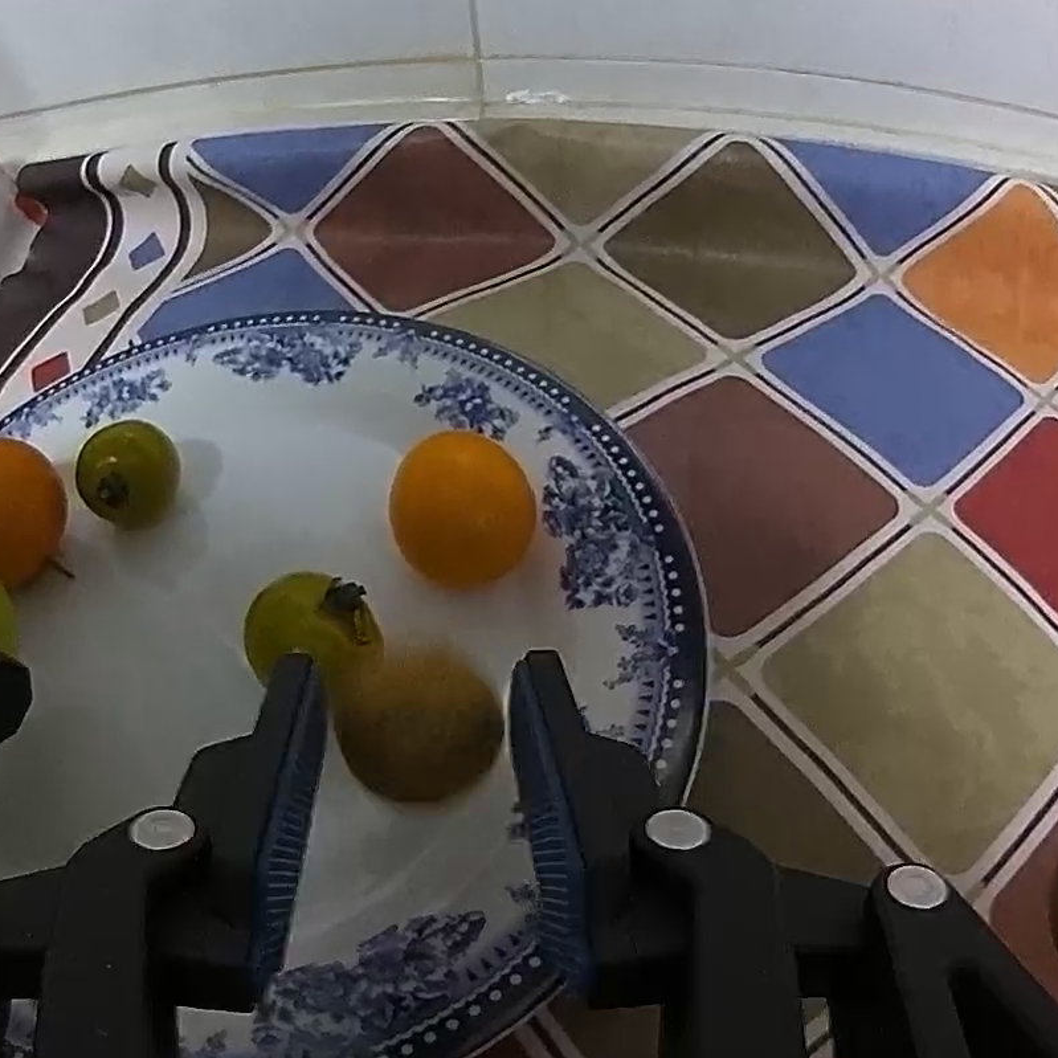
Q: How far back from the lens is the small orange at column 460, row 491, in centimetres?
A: approx. 17.4 cm
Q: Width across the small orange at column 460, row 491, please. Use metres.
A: approx. 0.032 m
